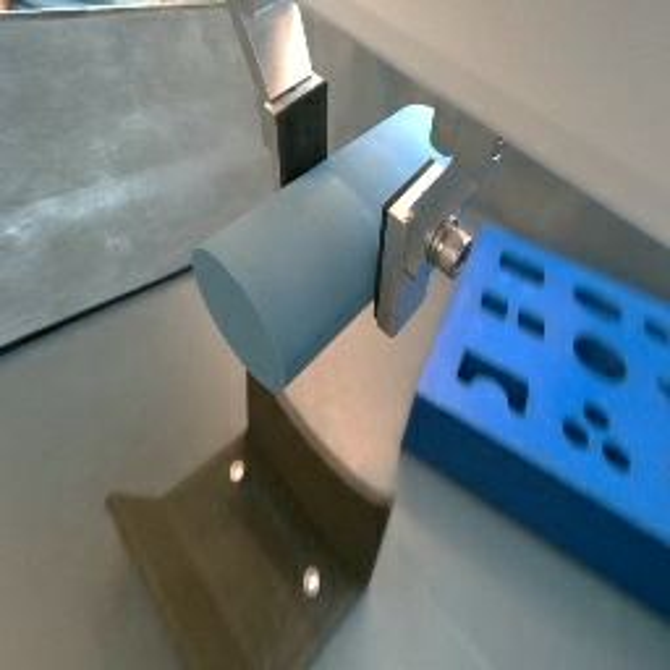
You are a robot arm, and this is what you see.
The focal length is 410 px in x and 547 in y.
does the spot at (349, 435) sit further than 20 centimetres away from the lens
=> Yes
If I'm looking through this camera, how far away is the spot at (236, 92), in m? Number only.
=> 0.471
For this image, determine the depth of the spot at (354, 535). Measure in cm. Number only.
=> 23.8
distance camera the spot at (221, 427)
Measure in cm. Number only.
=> 31.1
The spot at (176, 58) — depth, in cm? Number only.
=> 43.4
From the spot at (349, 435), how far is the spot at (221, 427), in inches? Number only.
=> 3.9
